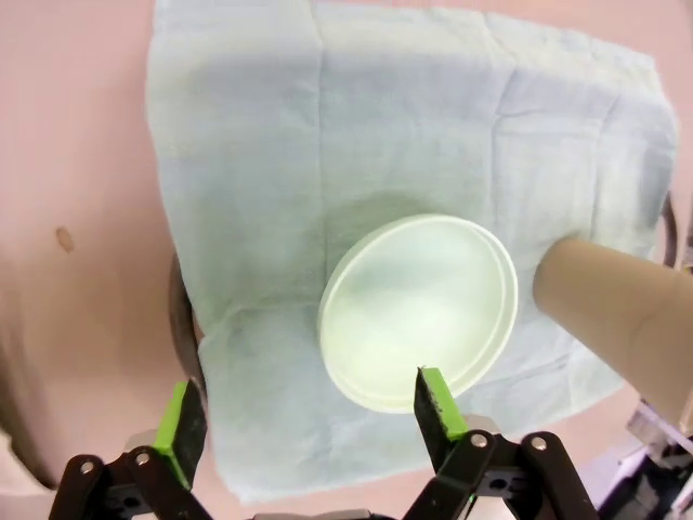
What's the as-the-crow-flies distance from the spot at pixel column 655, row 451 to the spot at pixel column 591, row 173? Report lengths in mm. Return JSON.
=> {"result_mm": 2184}
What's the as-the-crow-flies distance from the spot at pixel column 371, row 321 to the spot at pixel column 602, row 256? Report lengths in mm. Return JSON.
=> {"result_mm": 158}
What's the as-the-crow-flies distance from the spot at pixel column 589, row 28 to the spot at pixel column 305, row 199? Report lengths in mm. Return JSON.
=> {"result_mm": 265}
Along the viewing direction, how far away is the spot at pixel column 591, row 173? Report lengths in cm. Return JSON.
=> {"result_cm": 25.5}
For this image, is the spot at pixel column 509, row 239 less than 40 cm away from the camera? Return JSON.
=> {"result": true}
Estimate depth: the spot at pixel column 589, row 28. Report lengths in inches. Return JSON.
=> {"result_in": 8.8}
